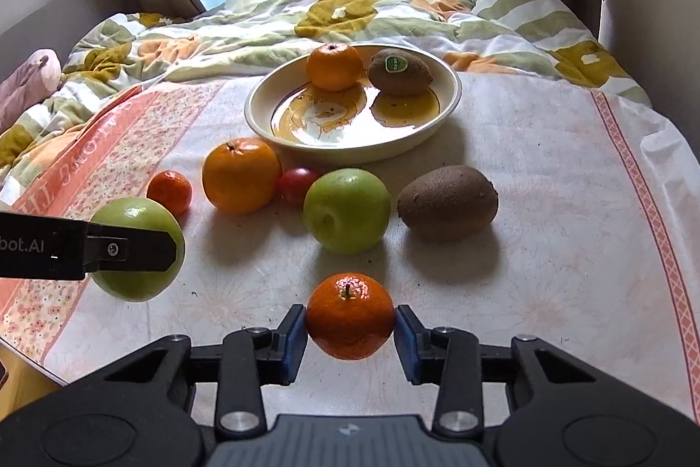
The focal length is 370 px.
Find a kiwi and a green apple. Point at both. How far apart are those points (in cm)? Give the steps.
Kiwi: pixel (448, 203), depth ≈ 21.8 cm
Green apple: pixel (346, 205), depth ≈ 21.5 cm
Difference across the image ≈ 6.1 cm
Depth difference = 21.8 - 21.5 = 0.3 cm
Distance = sqrt(difference across the image^2 + depth difference^2) = sqrt(6.1^2 + 0.3^2) = 6.1 cm
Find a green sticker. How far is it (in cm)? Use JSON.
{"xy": [396, 63], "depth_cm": 32.1}
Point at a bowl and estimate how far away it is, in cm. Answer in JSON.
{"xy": [271, 95], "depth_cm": 36.1}
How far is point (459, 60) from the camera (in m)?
0.748
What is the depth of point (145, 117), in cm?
42.5
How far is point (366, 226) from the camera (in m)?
0.217
